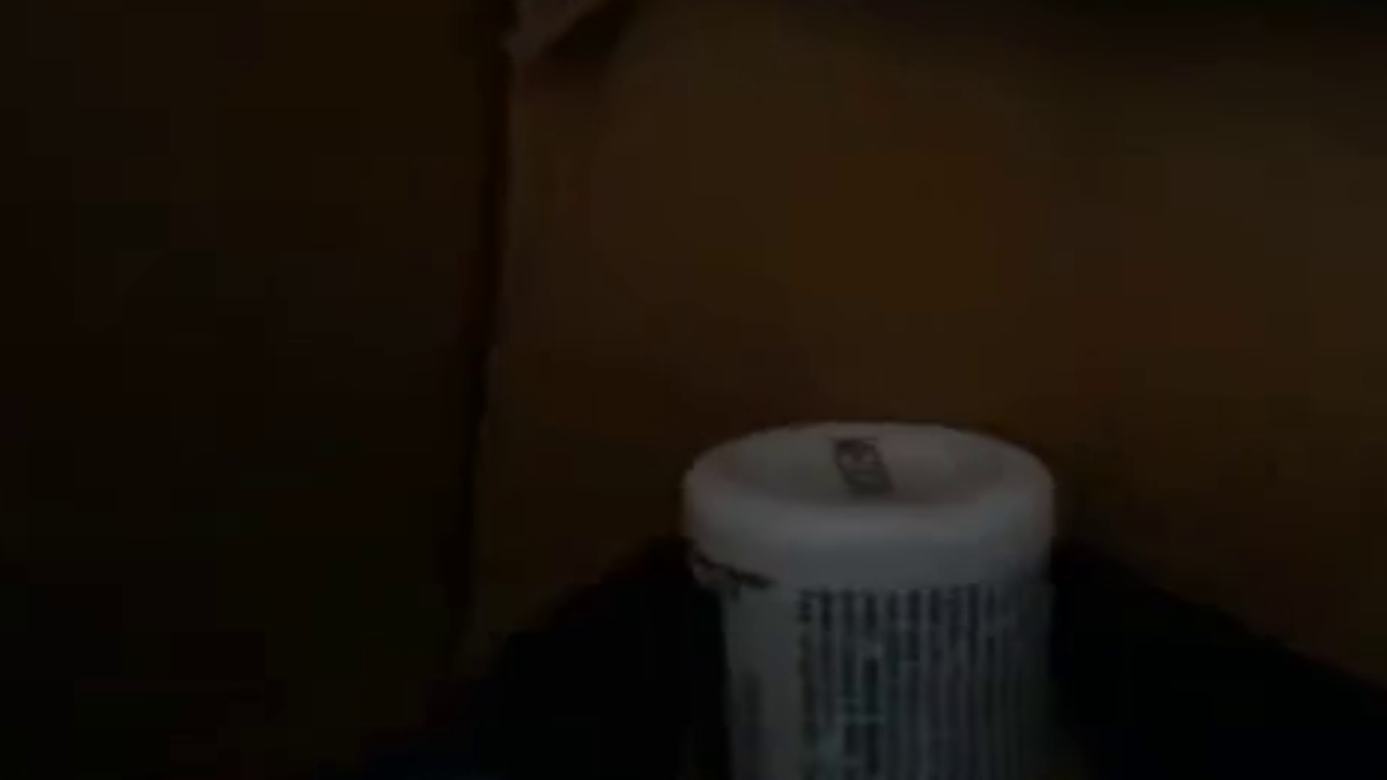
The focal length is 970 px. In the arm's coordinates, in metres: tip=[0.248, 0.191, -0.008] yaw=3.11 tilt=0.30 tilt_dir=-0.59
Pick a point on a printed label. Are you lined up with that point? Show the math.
Printed label: at (870, 650)
Where the gripper would land: (885, 581)
Error right in the image ≈ 0.003 m
Error up in the image ≈ 0.003 m
Image right, in the arm's axes = (cos(yaw), sin(yaw)) = (cos(3.11), sin(3.11)) = (-1.000, 0.032)
Image up, in the arm's axes = (-sin(yaw), cos(yaw)) = (-0.032, -1.000)
Move = error right × image right + error up × image up = 0.003 × (-1.000, 0.032) + 0.003 × (-0.032, -1.000) = (-0.003, -0.003) m
Target = tip + move = (0.248, 0.191) + (-0.003, -0.003) = (0.245, 0.188) m
Length of the move = √((-0.003)² + (-0.003)²) = 0.004 m
Lined up (within 0.02 m)? 0.004 < 0.02, so yes
